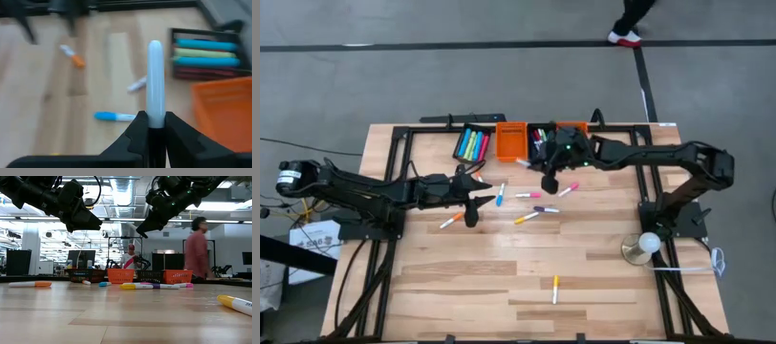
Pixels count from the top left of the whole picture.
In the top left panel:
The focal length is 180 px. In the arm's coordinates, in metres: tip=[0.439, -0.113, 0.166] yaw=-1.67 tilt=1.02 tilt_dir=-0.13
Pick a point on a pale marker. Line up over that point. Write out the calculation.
Pale marker: pixel (154, 82)
Where the gripper would land: (156, 117)
Error right in the image ≈ -0.003 m
Error up in the image ≈ 0.013 m
Image right, in the arm's axes = (cos(yaw), sin(yaw)) = (cos(-1.67), sin(-1.67)) = (-0.099, -0.995)
Image up, in the arm's axes = (-sin(yaw), cos(yaw)) = (0.995, -0.099)
Move = error right * image right + error up * image up = -0.003 * (-0.099, -0.995) + 0.013 * (0.995, -0.099) = (0.013, 0.002) m
Target = tip + move = (0.439, -0.113) + (0.013, 0.002) = (0.452, -0.111) m
Length of the move = sqrt(0.013^2 + 0.002^2) = 0.013 m
Lined up before moving (within 0.02 m)? 0.013 < 0.02, so yes
